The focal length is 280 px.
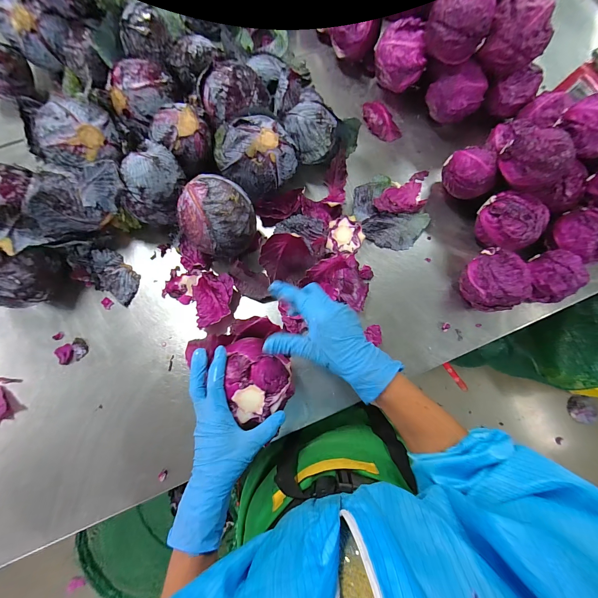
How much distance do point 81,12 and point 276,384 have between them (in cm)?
78.1

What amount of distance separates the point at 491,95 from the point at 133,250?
773 mm

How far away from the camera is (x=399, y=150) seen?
59.6 cm

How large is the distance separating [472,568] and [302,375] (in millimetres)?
321

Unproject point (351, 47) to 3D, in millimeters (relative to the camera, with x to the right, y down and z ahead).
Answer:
(110, -534, 600)

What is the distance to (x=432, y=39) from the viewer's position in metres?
0.505

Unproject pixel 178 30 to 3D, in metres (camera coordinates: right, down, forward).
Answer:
(-0.242, -0.540, 0.569)

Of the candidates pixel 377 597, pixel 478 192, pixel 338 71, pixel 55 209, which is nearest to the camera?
pixel 377 597

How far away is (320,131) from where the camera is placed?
501 mm

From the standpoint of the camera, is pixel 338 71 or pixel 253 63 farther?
pixel 338 71

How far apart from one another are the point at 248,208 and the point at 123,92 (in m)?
0.314

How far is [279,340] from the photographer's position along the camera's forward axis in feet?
1.146

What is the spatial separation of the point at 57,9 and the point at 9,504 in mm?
867

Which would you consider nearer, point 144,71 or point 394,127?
point 144,71

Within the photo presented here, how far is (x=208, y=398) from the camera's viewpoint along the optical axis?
1.155 ft

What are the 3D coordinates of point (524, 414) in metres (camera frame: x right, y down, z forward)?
(1.008, 0.516, 1.265)

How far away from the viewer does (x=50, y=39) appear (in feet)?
1.883

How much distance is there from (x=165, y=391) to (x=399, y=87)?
766mm

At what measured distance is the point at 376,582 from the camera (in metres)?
0.144

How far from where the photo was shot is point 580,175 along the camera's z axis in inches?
18.52

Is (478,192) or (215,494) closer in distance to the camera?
(215,494)

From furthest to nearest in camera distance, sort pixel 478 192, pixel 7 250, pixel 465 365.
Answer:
pixel 465 365
pixel 478 192
pixel 7 250

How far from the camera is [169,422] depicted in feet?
1.524
